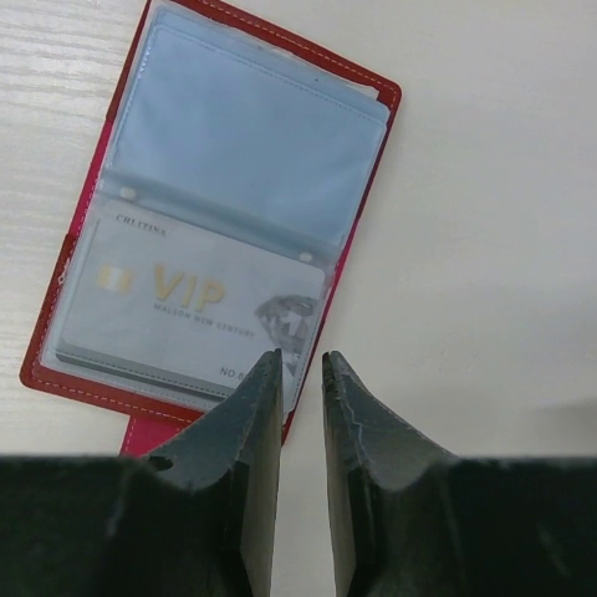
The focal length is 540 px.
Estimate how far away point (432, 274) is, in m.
0.236
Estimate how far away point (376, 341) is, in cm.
23.1
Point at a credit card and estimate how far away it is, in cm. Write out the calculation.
Location: (190, 301)
Edges: (72, 277), (312, 339)
Size in the image = sqrt((312 - 72)^2 + (339 - 277)^2) = 248 px
Real size ≈ 9.1 cm
Depth = focal length * real size / size in the image = 540 * 9.1 / 248 = 19.8 cm
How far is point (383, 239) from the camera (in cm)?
22.9
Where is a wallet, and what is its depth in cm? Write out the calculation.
Location: (249, 118)
Edges: (85, 184), (340, 271)
Size in the image = sqrt((340 - 85)^2 + (271 - 184)^2) = 269 px
Real size ≈ 10.1 cm
Depth = focal length * real size / size in the image = 540 * 10.1 / 269 = 20.3 cm
